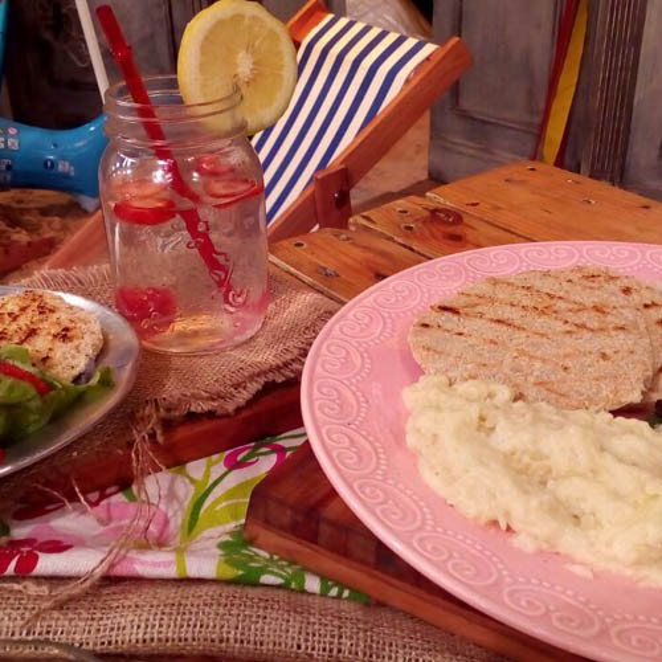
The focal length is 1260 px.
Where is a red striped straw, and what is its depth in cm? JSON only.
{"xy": [166, 155], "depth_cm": 57.1}
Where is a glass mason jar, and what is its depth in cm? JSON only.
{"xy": [184, 219], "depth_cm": 57.1}
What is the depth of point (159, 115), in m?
0.554
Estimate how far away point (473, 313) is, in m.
0.571
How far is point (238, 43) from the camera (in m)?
0.589
